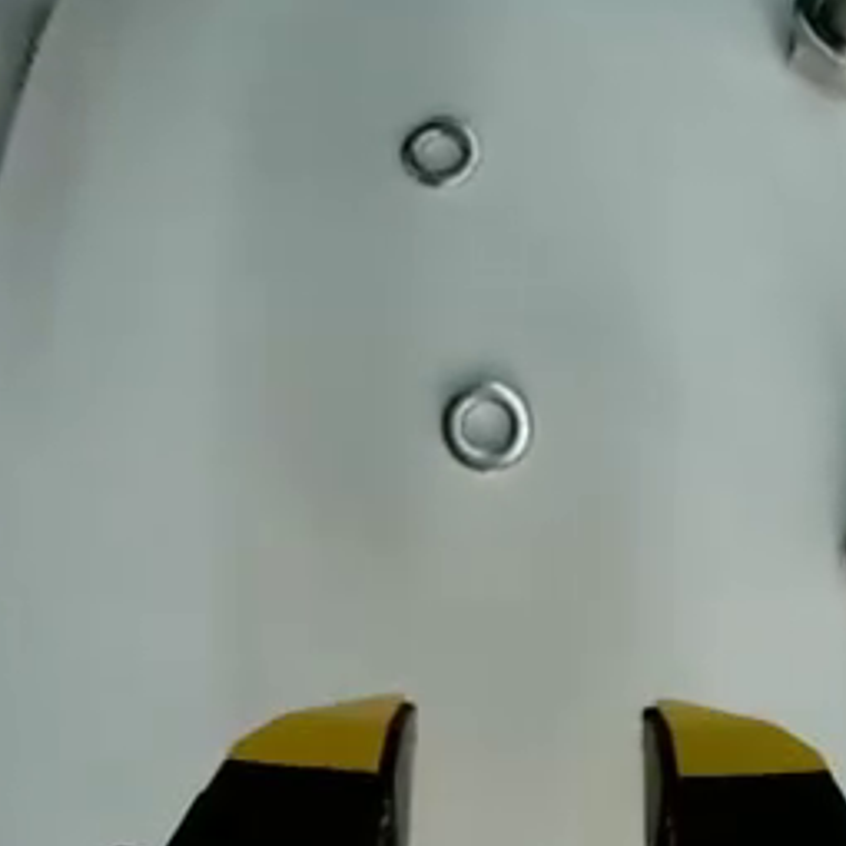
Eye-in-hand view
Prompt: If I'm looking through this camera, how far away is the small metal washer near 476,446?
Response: 15.1 cm from the camera.

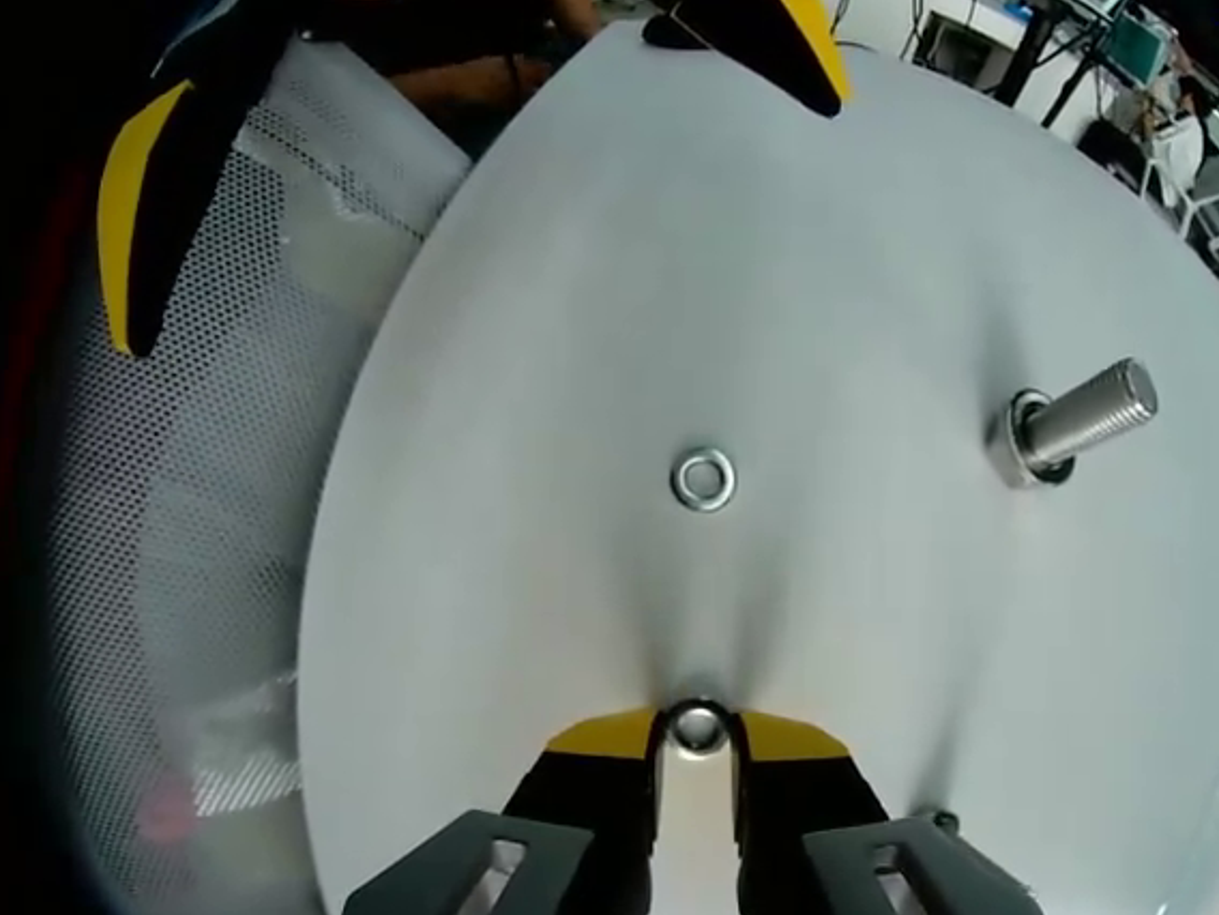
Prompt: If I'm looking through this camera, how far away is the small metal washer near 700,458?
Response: 13.5 cm from the camera.

